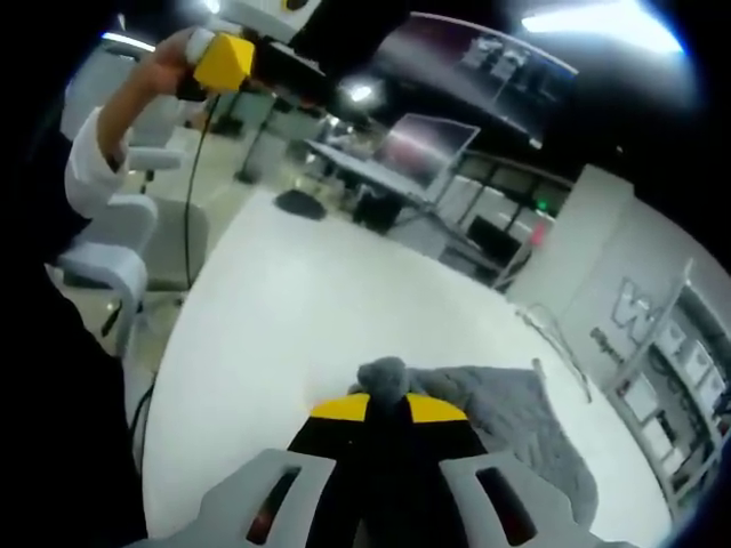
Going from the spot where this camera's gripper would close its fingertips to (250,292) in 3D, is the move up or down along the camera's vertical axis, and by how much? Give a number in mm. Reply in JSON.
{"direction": "up", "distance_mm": 47}

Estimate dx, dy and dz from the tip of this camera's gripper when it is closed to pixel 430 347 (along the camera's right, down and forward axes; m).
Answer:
(0.046, 0.020, 0.143)

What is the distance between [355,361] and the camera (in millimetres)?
190

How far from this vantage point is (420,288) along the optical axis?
16.86 inches

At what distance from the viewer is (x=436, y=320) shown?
34.9 centimetres

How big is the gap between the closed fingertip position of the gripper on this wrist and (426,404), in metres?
0.034

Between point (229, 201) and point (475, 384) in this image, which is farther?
point (229, 201)

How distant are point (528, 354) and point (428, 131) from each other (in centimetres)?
65.4

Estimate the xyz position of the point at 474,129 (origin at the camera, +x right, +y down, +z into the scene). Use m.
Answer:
(0.238, -0.389, 0.491)

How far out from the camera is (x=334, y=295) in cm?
25.6

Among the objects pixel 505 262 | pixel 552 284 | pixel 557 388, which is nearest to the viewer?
pixel 557 388

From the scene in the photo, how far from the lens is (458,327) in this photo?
1.231 feet

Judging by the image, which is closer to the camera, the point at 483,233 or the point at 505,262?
the point at 505,262

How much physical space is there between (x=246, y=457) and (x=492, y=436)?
5.51 inches

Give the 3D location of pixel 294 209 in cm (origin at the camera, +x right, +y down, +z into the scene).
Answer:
(-15.3, -13.0, 39.7)

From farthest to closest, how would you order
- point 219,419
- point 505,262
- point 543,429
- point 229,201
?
1. point 505,262
2. point 229,201
3. point 543,429
4. point 219,419

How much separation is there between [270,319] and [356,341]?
79mm

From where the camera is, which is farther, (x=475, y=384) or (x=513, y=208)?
(x=513, y=208)

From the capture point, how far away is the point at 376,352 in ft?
0.699

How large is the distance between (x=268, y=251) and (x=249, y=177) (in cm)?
367.9

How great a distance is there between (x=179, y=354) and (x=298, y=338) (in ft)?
0.303

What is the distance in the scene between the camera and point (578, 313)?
2176 mm

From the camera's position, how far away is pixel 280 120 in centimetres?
276.9

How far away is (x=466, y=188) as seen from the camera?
15.131 ft

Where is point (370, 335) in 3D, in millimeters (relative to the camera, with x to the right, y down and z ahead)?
(-9, 51, 232)

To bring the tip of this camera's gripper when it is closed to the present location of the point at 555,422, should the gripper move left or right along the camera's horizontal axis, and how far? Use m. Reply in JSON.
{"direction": "right", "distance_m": 0.131}

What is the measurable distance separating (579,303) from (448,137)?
283.4cm
